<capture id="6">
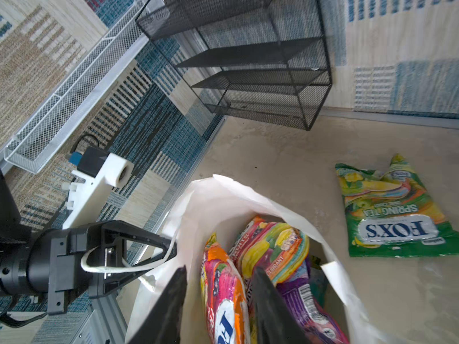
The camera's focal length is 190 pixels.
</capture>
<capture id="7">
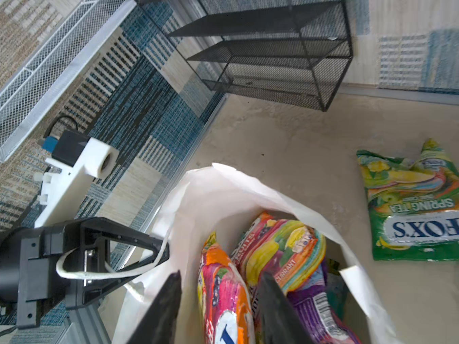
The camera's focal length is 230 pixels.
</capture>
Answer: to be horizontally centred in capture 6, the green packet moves left.
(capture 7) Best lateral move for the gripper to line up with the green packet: right.
